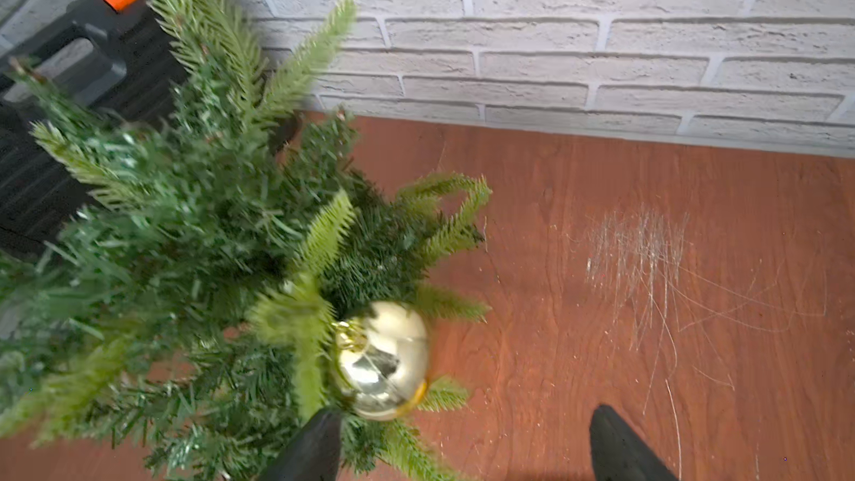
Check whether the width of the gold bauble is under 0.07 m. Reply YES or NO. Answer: YES
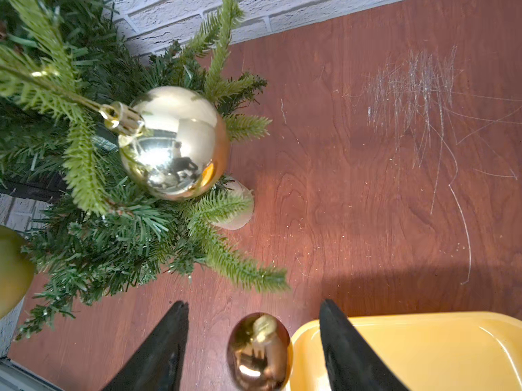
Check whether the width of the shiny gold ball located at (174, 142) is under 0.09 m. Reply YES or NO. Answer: YES
